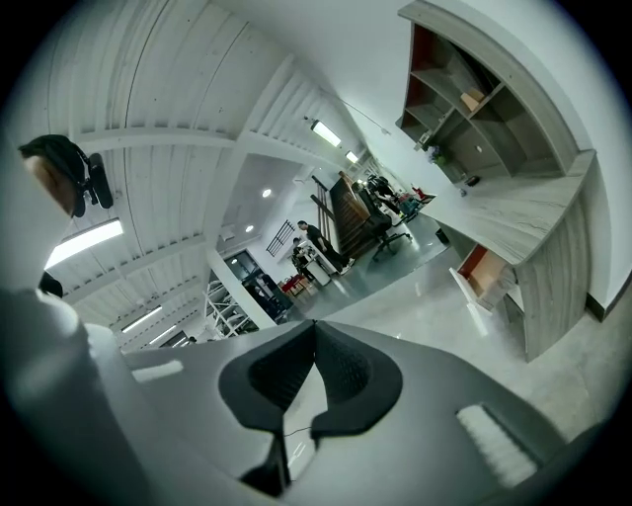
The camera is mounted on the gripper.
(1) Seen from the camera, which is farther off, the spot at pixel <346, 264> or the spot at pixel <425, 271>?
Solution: The spot at pixel <346, 264>.
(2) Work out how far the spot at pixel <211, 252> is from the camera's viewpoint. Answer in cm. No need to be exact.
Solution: About 296 centimeters.
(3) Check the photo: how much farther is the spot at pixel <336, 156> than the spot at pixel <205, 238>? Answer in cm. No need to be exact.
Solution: About 145 centimeters.
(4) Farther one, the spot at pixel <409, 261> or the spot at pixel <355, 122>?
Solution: The spot at pixel <355, 122>.
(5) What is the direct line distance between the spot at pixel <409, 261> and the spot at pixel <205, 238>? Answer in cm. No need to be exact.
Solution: About 350 centimeters.
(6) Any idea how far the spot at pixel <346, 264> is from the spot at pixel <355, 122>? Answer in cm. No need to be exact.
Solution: About 304 centimeters.
